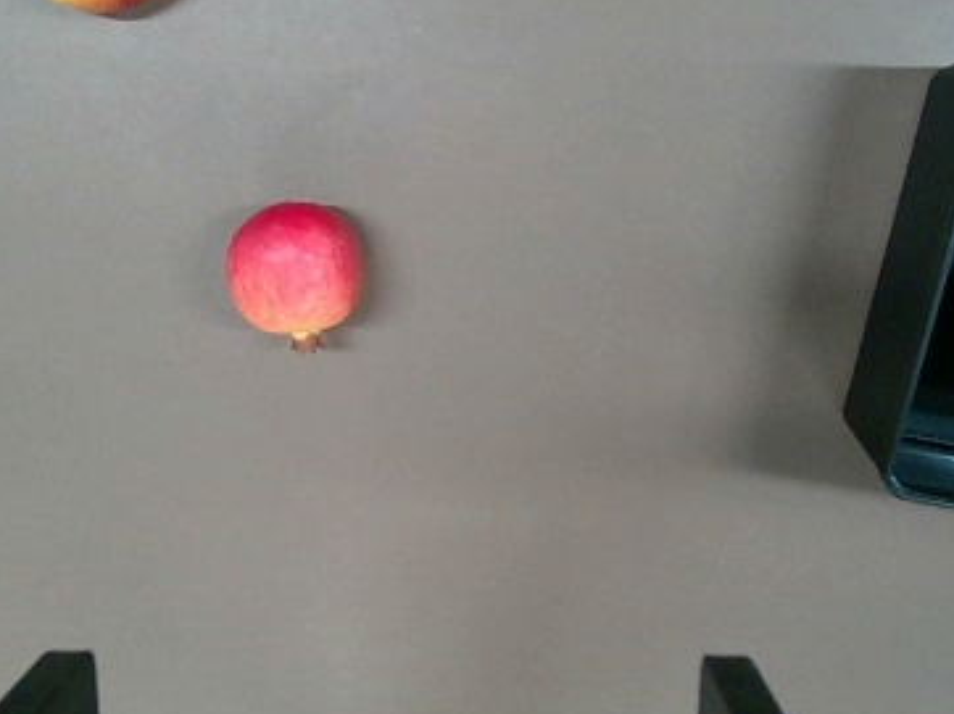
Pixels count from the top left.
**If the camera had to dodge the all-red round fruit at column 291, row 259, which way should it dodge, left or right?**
right

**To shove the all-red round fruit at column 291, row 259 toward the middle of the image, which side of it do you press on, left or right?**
left

